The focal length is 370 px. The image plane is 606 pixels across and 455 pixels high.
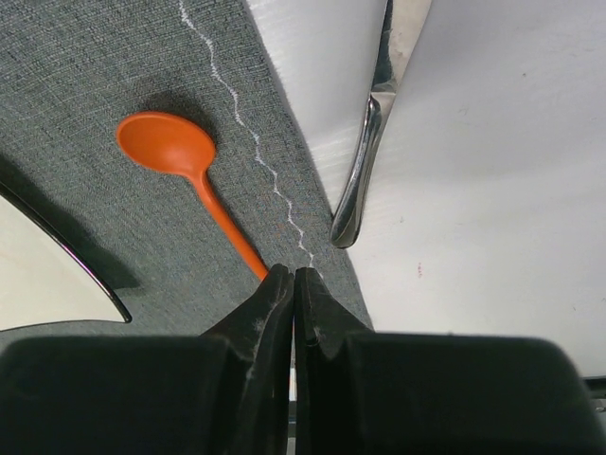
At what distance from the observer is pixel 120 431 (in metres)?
0.028

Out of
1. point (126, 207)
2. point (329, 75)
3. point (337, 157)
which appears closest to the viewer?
point (329, 75)

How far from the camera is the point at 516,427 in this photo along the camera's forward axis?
2.8 cm

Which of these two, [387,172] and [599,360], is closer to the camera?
[387,172]

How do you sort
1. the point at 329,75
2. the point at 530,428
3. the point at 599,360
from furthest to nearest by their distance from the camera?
1. the point at 599,360
2. the point at 329,75
3. the point at 530,428

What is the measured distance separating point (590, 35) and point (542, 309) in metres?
0.200

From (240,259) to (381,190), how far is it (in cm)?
10.2

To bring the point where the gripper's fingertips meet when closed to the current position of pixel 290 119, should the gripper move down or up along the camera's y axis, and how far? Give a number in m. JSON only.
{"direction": "up", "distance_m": 0.065}

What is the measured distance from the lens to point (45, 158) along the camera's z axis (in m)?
0.190

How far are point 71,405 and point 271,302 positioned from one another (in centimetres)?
7.1

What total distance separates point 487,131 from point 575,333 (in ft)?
0.732

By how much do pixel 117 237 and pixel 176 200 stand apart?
0.184 ft

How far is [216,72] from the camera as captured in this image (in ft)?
0.497

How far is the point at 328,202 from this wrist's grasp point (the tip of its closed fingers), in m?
0.064

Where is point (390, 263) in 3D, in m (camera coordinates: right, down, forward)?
(0.058, 0.024, 0.238)

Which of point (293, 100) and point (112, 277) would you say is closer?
point (293, 100)

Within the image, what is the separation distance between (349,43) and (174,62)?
0.232 ft

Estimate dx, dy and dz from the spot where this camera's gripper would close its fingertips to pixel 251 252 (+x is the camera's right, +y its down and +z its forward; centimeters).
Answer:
(-2.8, -0.2, 8.0)

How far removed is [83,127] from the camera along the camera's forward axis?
17.4 centimetres

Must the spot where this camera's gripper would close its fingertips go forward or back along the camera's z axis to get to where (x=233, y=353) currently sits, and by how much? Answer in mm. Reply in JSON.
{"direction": "back", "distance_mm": 111}

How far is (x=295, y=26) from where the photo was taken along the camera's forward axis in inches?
5.45

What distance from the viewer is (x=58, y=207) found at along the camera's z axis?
0.214 m

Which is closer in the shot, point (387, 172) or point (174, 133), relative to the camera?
point (174, 133)

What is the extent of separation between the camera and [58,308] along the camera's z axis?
0.270 m

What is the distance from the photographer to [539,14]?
0.131 m

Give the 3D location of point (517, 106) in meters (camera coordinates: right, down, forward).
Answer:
(0.092, -0.050, 0.157)

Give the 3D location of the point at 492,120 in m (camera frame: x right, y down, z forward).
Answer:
(0.085, -0.046, 0.162)
